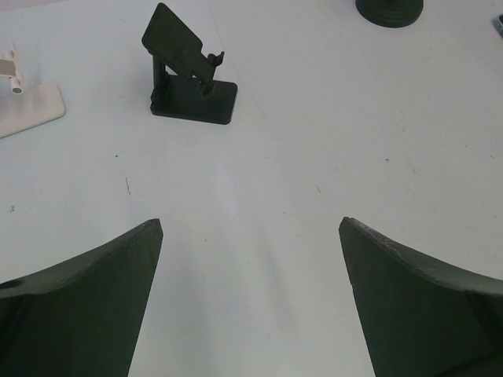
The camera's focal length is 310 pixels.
In the image, the sideways direction toward the black stand seen at (182, 96) for the gripper is left.
to line up with the gripper, the white phone stand seen at (39, 105) should go in the frame to the right.
